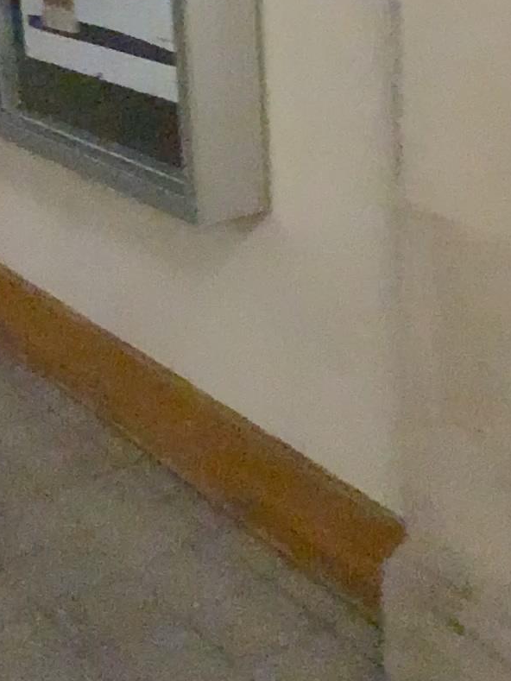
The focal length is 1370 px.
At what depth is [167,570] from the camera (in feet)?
9.45

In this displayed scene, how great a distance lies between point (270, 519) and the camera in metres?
2.94

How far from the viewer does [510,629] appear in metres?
2.17

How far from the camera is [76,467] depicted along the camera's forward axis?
3.33 meters

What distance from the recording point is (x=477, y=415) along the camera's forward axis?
2.13 m

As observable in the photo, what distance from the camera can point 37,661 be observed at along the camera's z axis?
8.60 ft

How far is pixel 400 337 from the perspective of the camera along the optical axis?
7.51 feet

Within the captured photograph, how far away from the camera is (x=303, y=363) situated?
9.06 feet

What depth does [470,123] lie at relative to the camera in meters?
1.95

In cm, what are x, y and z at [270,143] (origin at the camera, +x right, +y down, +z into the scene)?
(3, -38, 267)
